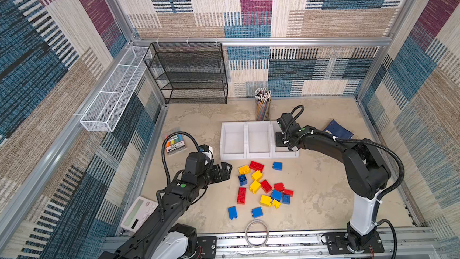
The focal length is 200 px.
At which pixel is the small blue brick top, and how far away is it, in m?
(276, 166), 0.945 m
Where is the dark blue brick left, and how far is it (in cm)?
(242, 179), 87.5 cm
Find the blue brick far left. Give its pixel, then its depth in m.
(232, 212), 0.818 m
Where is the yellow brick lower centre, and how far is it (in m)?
(255, 185), 0.871 m
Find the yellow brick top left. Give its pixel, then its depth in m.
(245, 170), 0.932 m
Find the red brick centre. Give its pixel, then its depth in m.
(265, 185), 0.884 m
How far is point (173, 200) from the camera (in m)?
0.554
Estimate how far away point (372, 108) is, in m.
1.143
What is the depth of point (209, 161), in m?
0.680
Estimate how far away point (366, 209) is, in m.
0.573
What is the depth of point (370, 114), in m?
1.167
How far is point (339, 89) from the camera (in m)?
1.234
